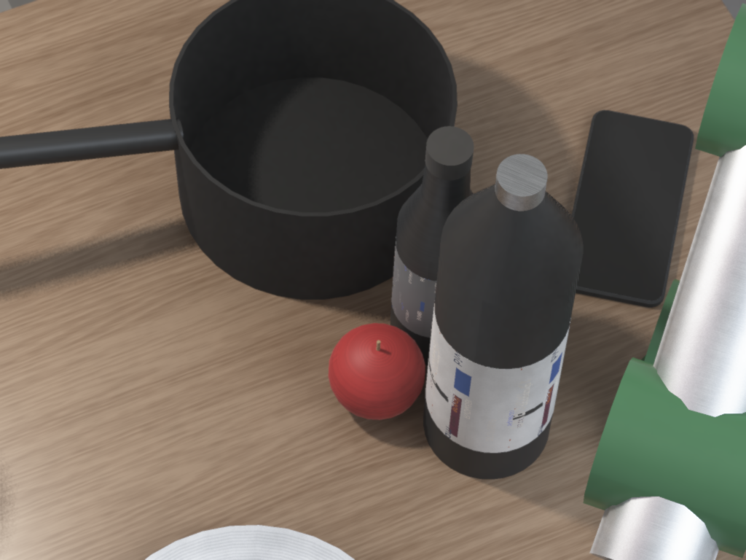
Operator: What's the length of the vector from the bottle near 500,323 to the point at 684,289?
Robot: From the bottle near 500,323 to the point at 684,289 it is 0.5 ft.
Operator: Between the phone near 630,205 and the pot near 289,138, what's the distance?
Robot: The distance separating the phone near 630,205 and the pot near 289,138 is roughly 0.8 ft.
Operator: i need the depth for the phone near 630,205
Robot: The range from the camera to the phone near 630,205 is 6.2 ft.
